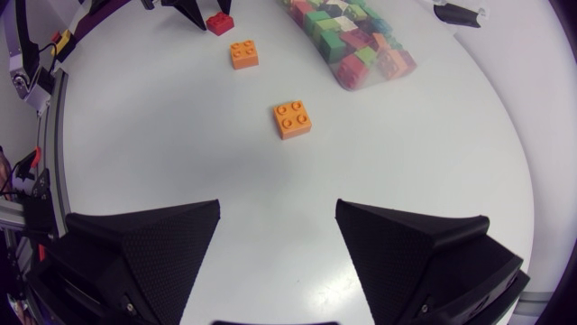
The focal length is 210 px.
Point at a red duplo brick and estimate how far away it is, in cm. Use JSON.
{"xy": [219, 23], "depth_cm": 25.3}
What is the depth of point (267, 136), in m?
0.220
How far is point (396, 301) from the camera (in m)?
0.053
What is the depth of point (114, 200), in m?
0.191
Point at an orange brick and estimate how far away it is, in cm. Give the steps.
Pixel: (291, 116)
Endpoints: (277, 124), (306, 114)
Apparent size = √((306 - 277)² + (124 - 114)²) = 31 px
Real size ≈ 3.2 cm
Depth = focal length × real size / apparent size = 210 × 3.2 / 31 = 21.7 cm
